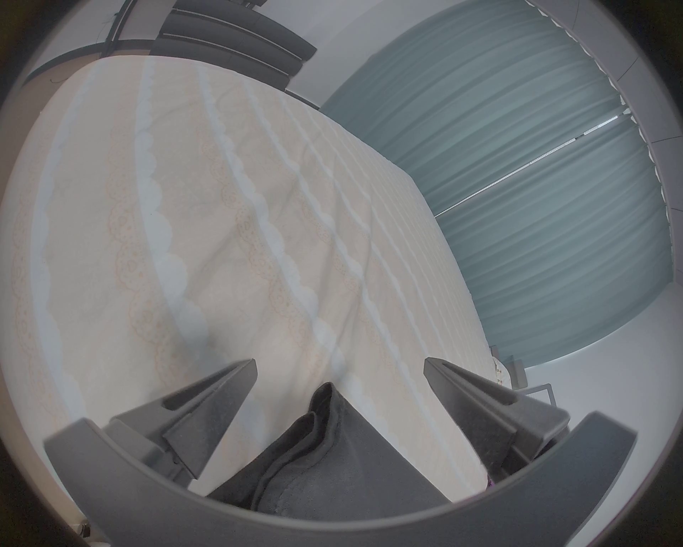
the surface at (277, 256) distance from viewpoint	13.7 centimeters
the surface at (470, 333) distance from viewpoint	60.6 centimeters
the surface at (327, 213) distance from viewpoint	20.5 centimeters
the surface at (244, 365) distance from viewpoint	8.1 centimeters
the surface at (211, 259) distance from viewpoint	9.9 centimeters
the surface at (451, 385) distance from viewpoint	6.4 centimeters
